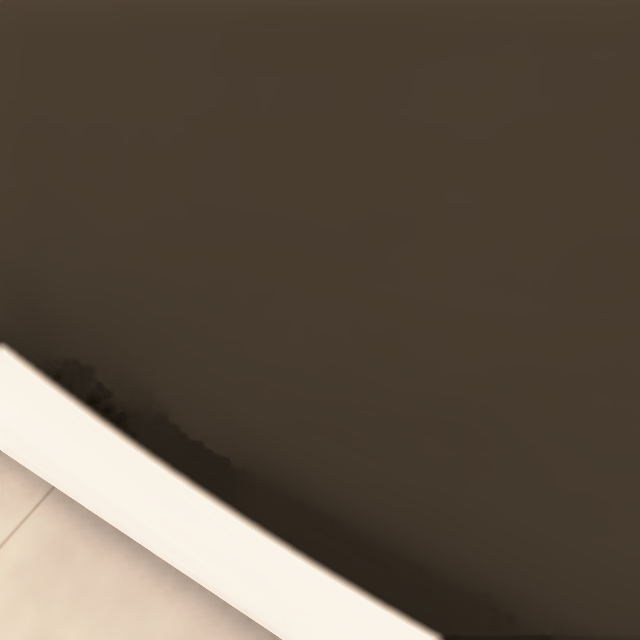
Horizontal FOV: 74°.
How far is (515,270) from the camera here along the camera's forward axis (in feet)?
0.318

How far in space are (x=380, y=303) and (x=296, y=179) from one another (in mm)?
43

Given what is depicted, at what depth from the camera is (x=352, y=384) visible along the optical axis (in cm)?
16.8

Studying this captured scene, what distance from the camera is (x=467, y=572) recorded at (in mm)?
263

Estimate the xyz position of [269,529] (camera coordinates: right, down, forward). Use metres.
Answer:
(-0.058, 0.241, 0.489)

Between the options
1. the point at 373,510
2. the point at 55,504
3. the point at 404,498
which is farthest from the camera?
the point at 55,504

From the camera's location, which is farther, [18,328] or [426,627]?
[426,627]

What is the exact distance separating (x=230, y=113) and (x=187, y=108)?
0.014 metres

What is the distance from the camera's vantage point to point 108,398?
40.3 cm

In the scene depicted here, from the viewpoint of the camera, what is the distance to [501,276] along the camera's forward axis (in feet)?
0.327

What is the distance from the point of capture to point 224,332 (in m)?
0.189

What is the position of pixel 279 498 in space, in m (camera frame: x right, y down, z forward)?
(-0.034, 0.151, 0.360)

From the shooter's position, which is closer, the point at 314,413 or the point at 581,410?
the point at 581,410

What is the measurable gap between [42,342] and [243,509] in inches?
10.66

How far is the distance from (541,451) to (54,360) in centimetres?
41.3

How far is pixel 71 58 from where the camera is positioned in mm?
116

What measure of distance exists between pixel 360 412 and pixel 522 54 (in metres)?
0.140

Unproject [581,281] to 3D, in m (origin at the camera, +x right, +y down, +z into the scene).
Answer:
(0.056, -0.008, 0.091)

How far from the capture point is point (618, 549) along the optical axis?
160mm

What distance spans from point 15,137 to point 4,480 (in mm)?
651

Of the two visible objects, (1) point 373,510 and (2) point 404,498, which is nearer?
(2) point 404,498

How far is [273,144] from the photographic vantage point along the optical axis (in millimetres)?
104

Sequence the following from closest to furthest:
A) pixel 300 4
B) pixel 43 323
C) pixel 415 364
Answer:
pixel 300 4
pixel 415 364
pixel 43 323
